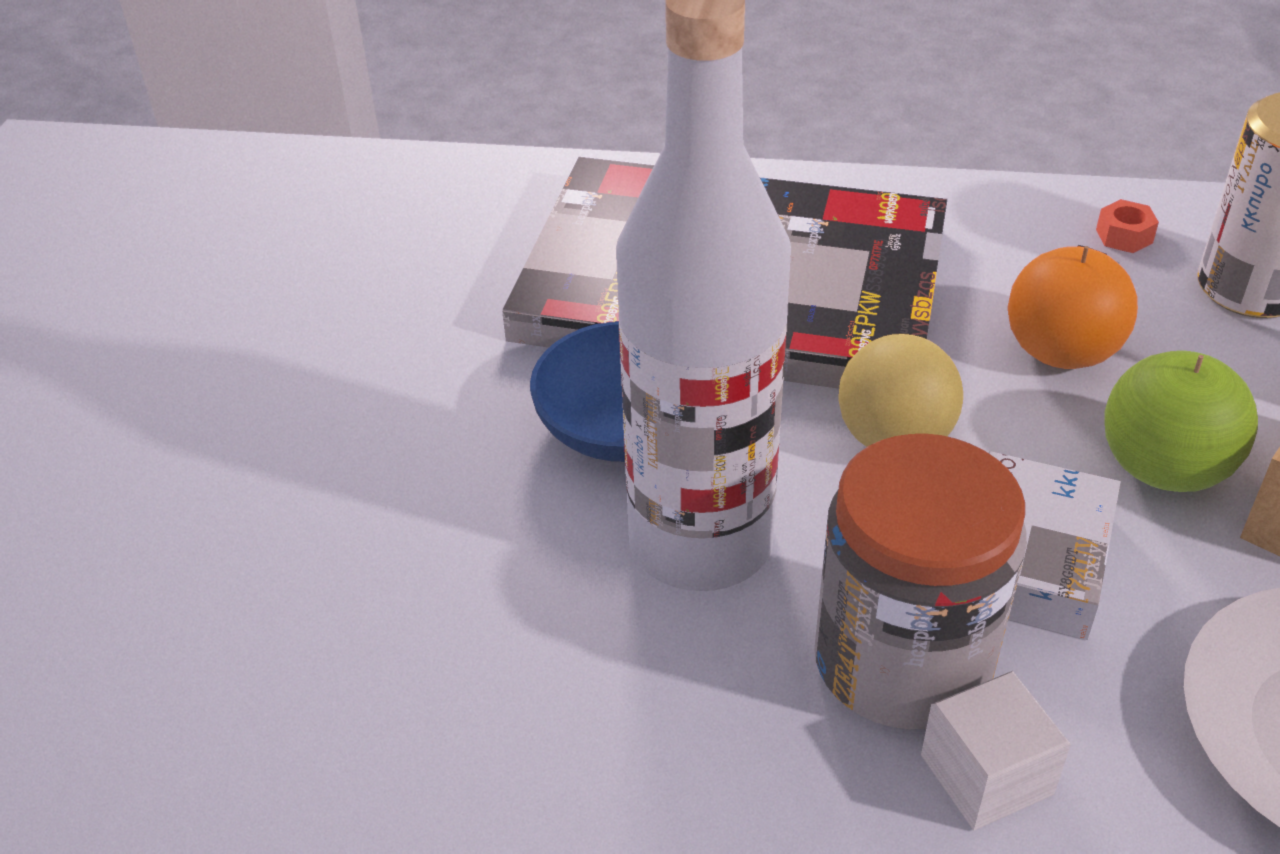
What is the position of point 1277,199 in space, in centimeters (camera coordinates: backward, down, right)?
(-79.2, -12.9, 36.1)

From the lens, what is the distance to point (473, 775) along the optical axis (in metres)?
0.63

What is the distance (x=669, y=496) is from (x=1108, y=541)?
219 millimetres

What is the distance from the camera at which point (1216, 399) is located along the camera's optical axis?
0.70m

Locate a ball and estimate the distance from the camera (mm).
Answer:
(900, 390), 726 mm

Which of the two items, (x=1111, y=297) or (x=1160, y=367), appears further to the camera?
(x=1111, y=297)

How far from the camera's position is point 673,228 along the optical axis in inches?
22.48

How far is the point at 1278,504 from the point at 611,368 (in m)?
0.36

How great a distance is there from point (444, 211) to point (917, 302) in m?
0.33

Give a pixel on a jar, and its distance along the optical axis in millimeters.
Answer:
[917, 575], 570 millimeters

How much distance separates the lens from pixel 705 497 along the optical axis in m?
0.66

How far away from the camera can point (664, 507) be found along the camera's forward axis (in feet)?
2.20

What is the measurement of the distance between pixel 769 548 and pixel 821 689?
8.6cm

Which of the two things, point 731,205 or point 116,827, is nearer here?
point 731,205

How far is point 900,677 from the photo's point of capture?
61.2 centimetres

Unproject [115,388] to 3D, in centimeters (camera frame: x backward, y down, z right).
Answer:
(-83.0, -2.3, -31.2)

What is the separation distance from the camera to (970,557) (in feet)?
1.86

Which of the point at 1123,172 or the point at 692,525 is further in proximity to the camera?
the point at 1123,172

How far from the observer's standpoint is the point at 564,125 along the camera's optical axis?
2.80 meters
